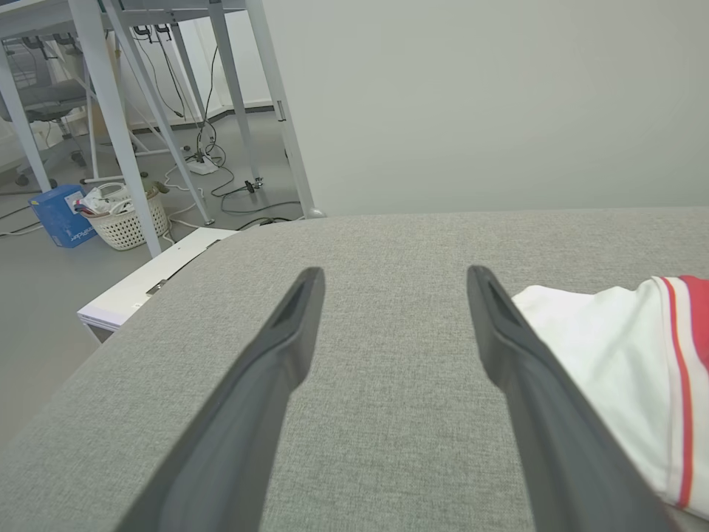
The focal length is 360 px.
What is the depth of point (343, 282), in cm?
31.2
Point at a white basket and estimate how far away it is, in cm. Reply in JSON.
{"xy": [117, 227], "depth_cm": 118.1}
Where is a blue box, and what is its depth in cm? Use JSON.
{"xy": [67, 227], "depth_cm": 127.1}
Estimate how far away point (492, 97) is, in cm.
53.2
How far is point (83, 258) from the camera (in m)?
1.240
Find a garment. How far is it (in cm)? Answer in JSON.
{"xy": [707, 363], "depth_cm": 17.9}
